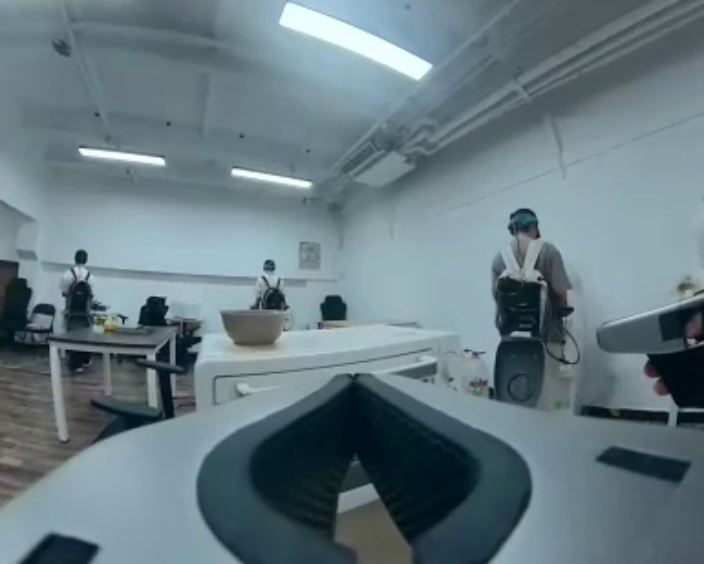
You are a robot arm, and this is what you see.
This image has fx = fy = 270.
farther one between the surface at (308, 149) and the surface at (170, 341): surface at (308, 149)
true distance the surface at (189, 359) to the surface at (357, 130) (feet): 13.3
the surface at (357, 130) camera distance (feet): 11.2
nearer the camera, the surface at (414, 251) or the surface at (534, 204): surface at (534, 204)
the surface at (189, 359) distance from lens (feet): 12.0
